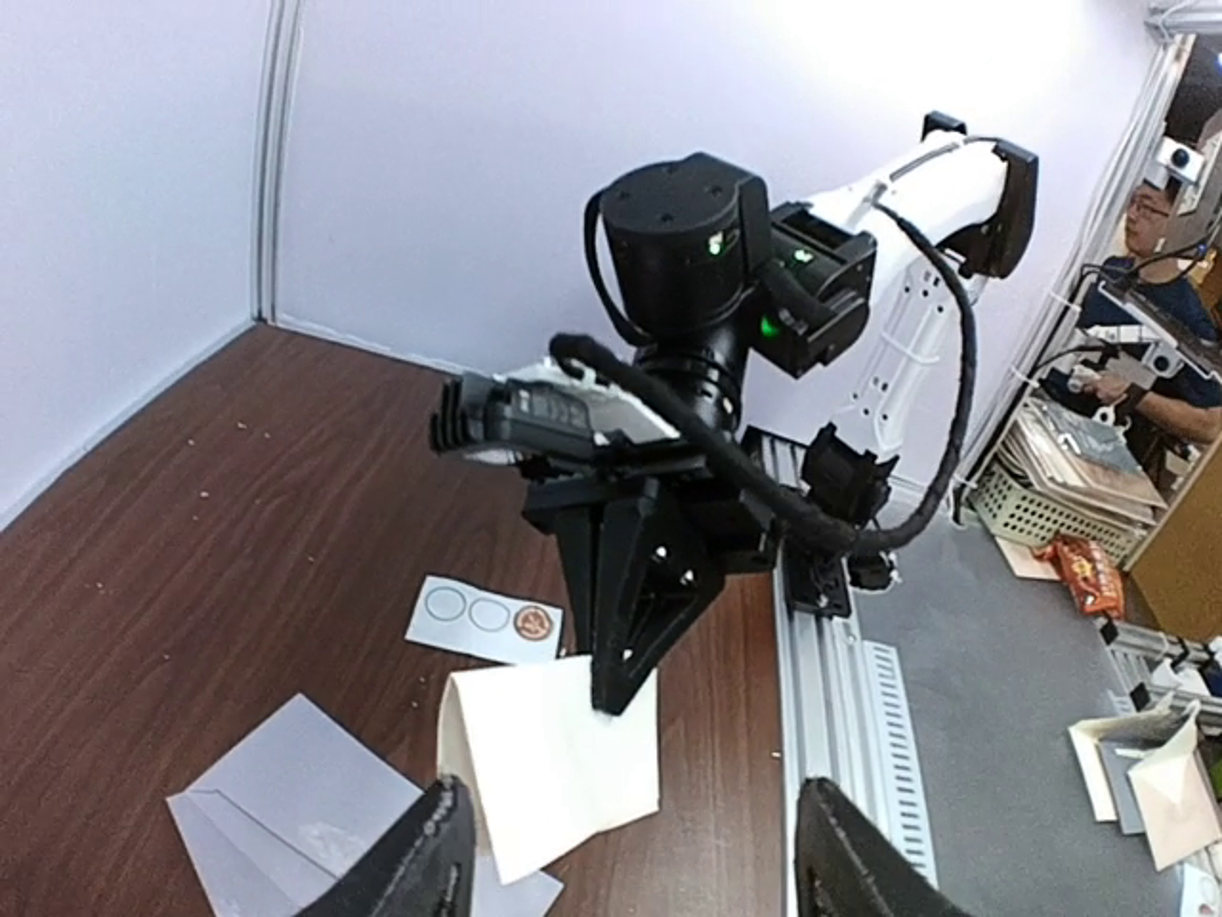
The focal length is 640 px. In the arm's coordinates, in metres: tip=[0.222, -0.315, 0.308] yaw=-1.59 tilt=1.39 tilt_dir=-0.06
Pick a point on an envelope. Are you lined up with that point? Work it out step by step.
Envelope: at (558, 772)
Where the gripper would land if lowered vertically: below the image
Error right in the image ≈ 0.000 m
Error up in the image ≈ 0.064 m
Image right, in the arm's axes = (cos(yaw), sin(yaw)) = (cos(-1.59), sin(-1.59)) = (-0.019, -1.000)
Image up, in the arm's axes = (-sin(yaw), cos(yaw)) = (1.000, -0.019)
Move = error right · image right + error up · image up = 0.000 · (-0.019, -1.000) + 0.064 · (1.000, -0.019) = (0.064, -0.001) m
New position = tip + move = (0.222, -0.315) + (0.064, -0.001) = (0.286, -0.316) m
Length of the move = √(0.064² + (-0.001)²) = 0.064 m
Lined up (within 0.02 m)? 0.064 ≥ 0.02, so no
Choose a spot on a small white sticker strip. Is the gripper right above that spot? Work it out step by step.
Small white sticker strip: at (461, 619)
Where the gripper would land if lowered vertically: below the image
Error right in the image ≈ -0.066 m
Error up in the image ≈ 0.283 m
Image right, in the arm's axes = (cos(yaw), sin(yaw)) = (cos(-1.59), sin(-1.59)) = (-0.019, -1.000)
Image up, in the arm's axes = (-sin(yaw), cos(yaw)) = (1.000, -0.019)
Move = error right · image right + error up · image up = -0.066 · (-0.019, -1.000) + 0.283 · (1.000, -0.019) = (0.284, 0.061) m
New position = tip + move = (0.222, -0.315) + (0.284, 0.061) = (0.506, -0.254) m
Length of the move = √(0.284² + 0.061²) = 0.290 m
Lined up (within 0.02 m)? 0.290 ≥ 0.02, so no
